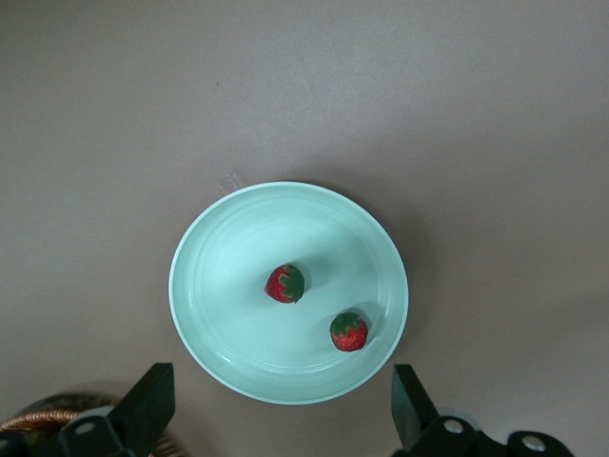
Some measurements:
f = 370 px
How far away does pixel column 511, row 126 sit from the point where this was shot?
About 0.281 m
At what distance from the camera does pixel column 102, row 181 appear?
About 0.312 m
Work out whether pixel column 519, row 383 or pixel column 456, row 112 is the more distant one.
Pixel column 519, row 383
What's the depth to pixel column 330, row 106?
About 0.286 m
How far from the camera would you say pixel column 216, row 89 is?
About 0.288 m
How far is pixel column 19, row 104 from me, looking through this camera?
About 0.300 m
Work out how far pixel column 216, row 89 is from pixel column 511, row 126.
About 0.230 m
